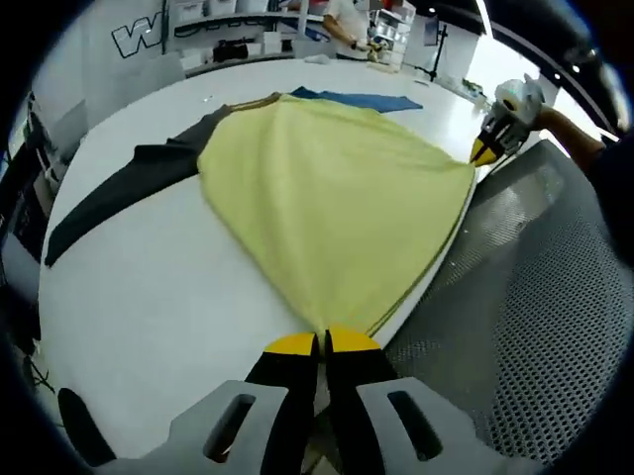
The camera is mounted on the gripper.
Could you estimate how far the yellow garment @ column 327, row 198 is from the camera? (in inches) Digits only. 7.7
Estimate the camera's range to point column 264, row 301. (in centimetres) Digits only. 13.6
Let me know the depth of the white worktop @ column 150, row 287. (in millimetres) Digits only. 125
